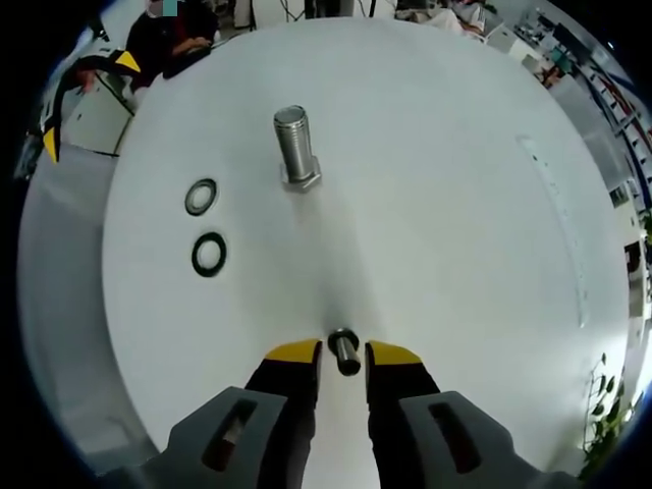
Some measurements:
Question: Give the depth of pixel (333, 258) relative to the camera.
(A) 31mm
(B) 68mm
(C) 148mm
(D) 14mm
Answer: C

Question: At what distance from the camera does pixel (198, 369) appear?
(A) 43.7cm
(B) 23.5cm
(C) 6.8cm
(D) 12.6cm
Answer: D

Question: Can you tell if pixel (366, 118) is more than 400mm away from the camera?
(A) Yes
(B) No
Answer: B

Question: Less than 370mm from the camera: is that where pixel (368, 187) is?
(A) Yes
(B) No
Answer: A

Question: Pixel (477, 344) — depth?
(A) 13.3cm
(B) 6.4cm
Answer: A

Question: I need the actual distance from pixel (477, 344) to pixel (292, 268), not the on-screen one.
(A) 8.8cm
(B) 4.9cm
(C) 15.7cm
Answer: C

